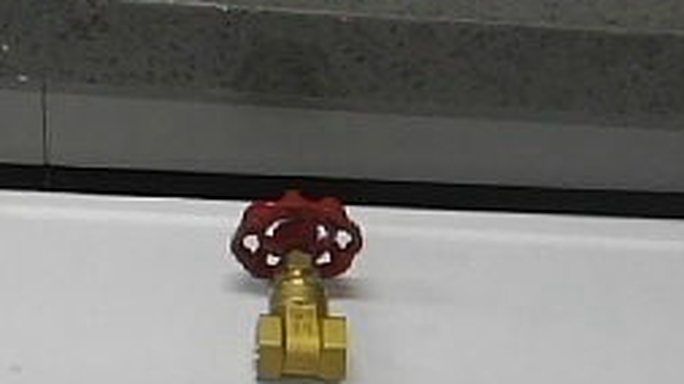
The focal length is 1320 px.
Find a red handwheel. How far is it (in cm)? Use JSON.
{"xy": [290, 223], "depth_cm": 52.4}
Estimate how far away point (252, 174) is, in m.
0.601
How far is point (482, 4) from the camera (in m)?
0.547
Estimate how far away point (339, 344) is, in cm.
49.2
